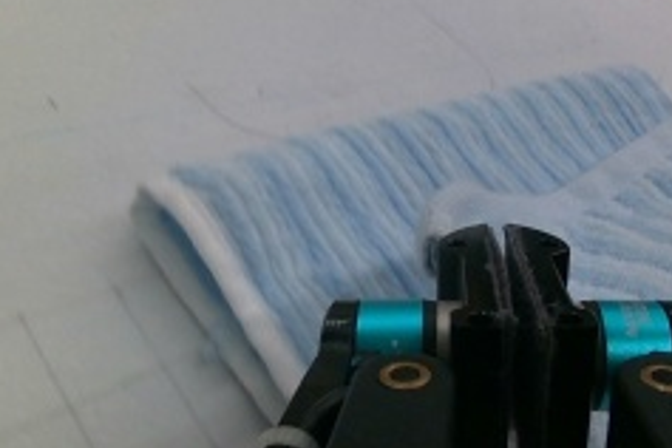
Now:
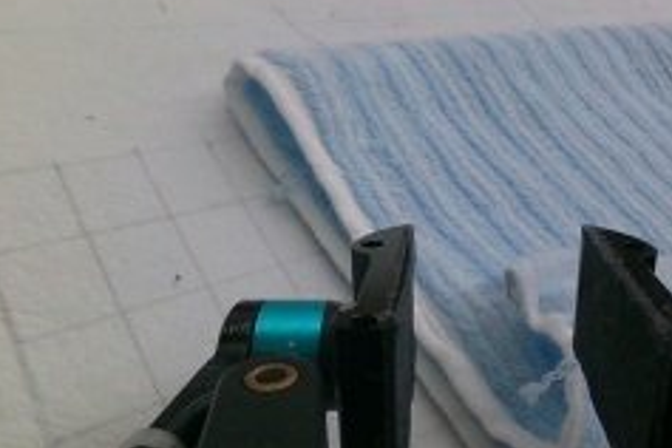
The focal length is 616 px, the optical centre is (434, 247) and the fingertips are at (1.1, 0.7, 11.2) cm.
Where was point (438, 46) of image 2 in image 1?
[384, 128]
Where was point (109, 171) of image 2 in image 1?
out of view
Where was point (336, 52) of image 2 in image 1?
[264, 157]
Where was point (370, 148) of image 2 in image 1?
[313, 278]
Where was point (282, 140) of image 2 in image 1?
[207, 282]
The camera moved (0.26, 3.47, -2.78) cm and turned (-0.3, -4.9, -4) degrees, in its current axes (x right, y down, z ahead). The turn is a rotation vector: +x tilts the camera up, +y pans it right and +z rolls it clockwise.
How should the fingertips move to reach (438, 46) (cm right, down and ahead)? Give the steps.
Match in image 1: (384, 128)
Lens distortion: small
Corrected for the turn = (384, 128) rotated by (0.3, 4.9, 4) degrees = (445, 124)
Parallax in y = 124 - 46 = 78 px
Pixels from centre = 124 - 247 = -123 px
Depth = (focal length × move down - pixels from centre × move ahead) / parallax = (616 × 3.47 - (-123) × (-2.78)) / 78 = (2137.52 - 341.94) / 78 = 1795.58 / 78 = 23.0 cm
Right of the camera = (x - centre x) × depth / focal length = (438 - 434) × 23.0 / 616 = 0.1 cm
Down from the camera = (y - centre y) × depth / focal length = (46 - 247) × 23.0 / 616 = -7.5 cm
From the fingertips = (right, down, depth) - fingertips = (0.1, -7.5, 23.0) - (1.1, 0.7, 11.2) = (-1.0, -8.2, 11.8) cm
Between the fingers? no
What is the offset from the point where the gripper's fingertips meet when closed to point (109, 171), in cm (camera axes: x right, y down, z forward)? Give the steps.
Match in image 1: out of view, so can't triangulate
Depth by eye ≈ 15.8 cm
Right of the camera = (x - centre x) × depth / focal length = (109 - 434) × 15.8 / 616 = -8.3 cm
Down from the camera = (y - centre y) × depth / focal length = (171 - 247) × 15.8 / 616 = -1.9 cm
From the fingertips = (right, down, depth) - fingertips = (-8.3, -1.9, 15.8) - (1.1, 0.7, 11.2) = (-9.4, -2.6, 4.6) cm
Between the fingers? no
